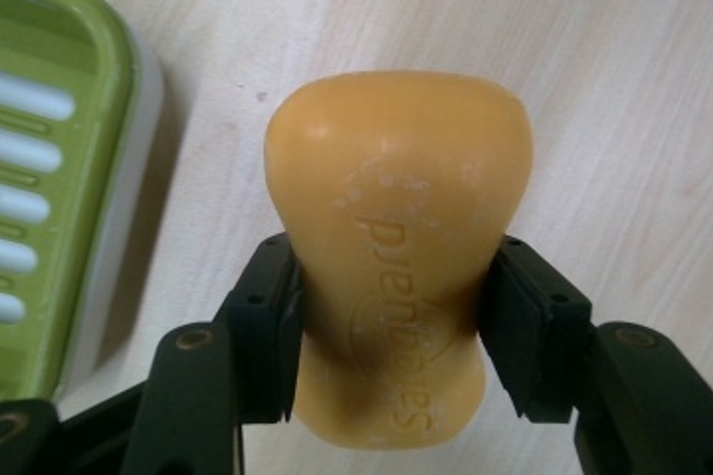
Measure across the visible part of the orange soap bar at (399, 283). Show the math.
True span: about 7.6 cm
Edges: (399, 72), (399, 448)
Span in the image = 448 - 72 = 376 px
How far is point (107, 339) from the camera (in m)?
0.152
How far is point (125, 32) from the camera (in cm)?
11.5
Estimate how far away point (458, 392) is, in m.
0.090
